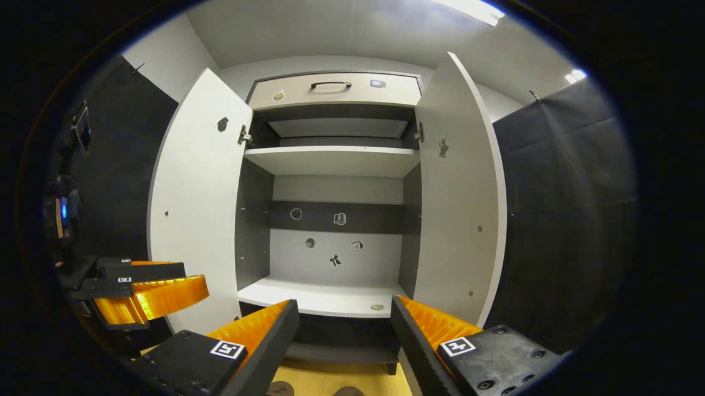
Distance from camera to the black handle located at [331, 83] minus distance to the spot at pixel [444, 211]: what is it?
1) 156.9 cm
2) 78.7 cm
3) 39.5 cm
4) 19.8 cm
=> 4) 19.8 cm
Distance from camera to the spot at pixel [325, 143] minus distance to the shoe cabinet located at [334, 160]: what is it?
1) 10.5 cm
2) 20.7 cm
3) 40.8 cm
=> 2) 20.7 cm
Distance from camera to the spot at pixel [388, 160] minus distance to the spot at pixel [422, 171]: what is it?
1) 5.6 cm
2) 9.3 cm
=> 2) 9.3 cm
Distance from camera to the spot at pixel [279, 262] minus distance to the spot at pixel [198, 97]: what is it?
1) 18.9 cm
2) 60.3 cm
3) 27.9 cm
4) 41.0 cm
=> 4) 41.0 cm
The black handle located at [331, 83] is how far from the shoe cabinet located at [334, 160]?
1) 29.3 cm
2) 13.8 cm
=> 1) 29.3 cm
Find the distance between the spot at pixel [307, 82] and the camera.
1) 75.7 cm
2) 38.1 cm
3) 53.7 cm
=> 3) 53.7 cm
